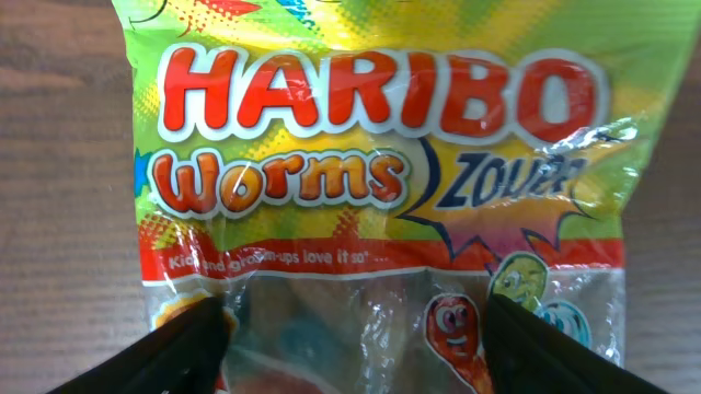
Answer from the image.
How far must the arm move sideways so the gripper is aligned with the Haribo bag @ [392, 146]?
Roughly 11 millimeters to the right for the Haribo bag @ [392, 146].
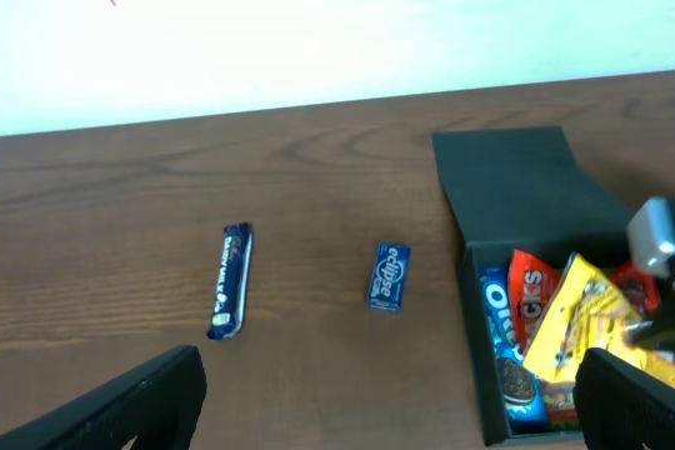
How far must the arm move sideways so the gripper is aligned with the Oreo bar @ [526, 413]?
Roughly 125 millimeters to the right for the Oreo bar @ [526, 413].
